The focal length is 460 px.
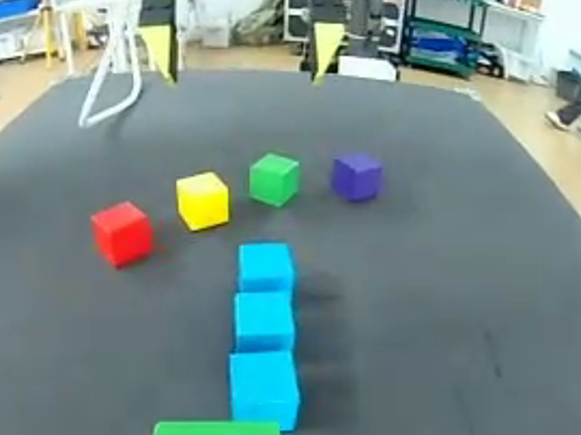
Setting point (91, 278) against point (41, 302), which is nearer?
point (41, 302)

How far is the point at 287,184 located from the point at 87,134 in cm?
26.2

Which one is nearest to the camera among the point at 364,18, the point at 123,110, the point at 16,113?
the point at 123,110

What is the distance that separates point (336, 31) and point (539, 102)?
414.7cm

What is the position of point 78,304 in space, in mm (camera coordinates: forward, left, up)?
(267, 136, -54)

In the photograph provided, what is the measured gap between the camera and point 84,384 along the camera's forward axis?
0.217 meters

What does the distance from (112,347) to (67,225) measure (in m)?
0.142

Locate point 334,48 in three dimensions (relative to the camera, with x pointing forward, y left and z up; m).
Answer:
(0.264, -0.029, 0.104)

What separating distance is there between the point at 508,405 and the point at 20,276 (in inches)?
13.21

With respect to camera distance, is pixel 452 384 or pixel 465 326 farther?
pixel 465 326

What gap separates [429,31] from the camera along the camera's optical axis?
3.766 m

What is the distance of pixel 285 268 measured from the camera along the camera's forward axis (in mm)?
266

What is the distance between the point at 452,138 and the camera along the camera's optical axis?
20.95 inches

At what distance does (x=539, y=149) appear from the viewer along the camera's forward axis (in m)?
2.653

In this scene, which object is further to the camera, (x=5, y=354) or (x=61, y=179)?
(x=61, y=179)

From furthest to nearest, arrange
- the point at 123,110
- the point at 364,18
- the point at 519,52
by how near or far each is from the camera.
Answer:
1. the point at 519,52
2. the point at 364,18
3. the point at 123,110

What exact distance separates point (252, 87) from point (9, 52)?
4510 millimetres

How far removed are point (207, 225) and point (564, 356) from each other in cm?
28.0

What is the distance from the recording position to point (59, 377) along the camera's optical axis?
0.218 m

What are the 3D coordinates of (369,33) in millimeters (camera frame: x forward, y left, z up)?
(2501, -477, 1091)

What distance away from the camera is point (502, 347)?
266 mm

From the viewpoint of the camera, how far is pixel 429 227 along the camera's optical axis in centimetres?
37.0

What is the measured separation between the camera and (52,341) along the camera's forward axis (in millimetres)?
239
